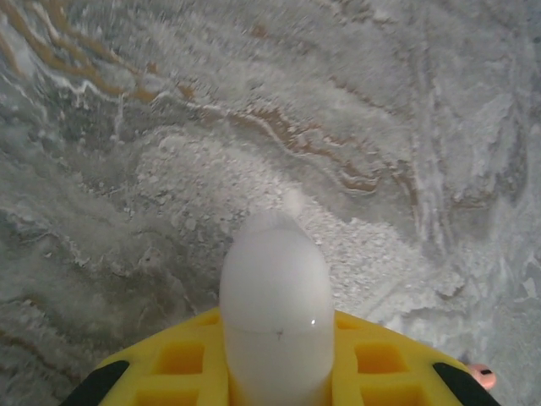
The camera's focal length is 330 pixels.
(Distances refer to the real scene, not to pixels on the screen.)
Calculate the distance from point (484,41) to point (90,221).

approximately 37.6cm

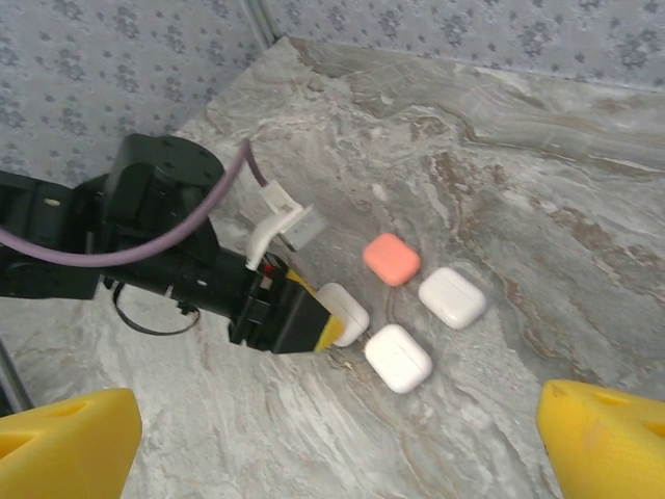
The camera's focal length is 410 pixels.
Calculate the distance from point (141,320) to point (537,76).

approximately 59.6cm

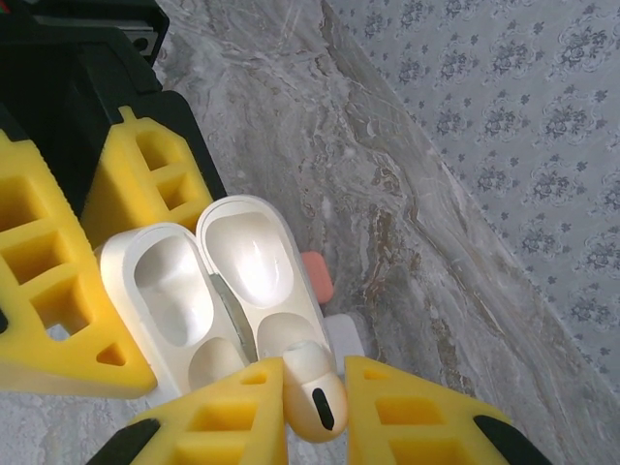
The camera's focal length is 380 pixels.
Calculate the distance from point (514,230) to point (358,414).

approximately 60.3cm

